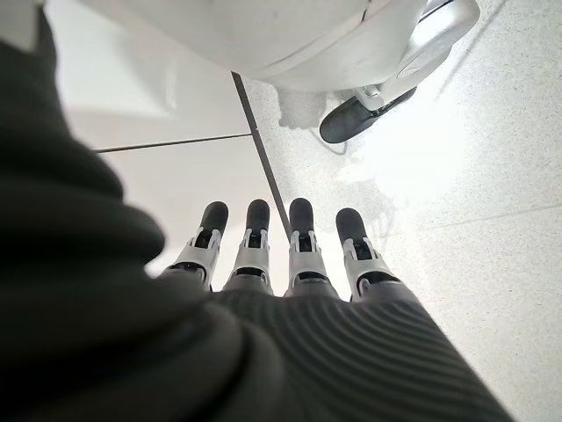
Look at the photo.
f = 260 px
Between the pale floor @ [474, 202] and the surface at [471, 32], what's the distance? No need to be exact.
about 11 inches
From this vantage point, how far off is the surface at [295, 98]? No need to be exact.
about 21 inches
How much farther away does the pale floor @ [474, 202] sit than the surface at [508, 47]? No need to be exact.
about 3 inches
distance the surface at [94, 26] and the surface at [508, 47]
No need to be exact.
about 23 inches
distance from the surface at [295, 98] to the surface at [417, 87]? No need to be exact.
about 8 inches
What is the depth value of the surface at [558, 265]? No need to be exact.
about 18 inches
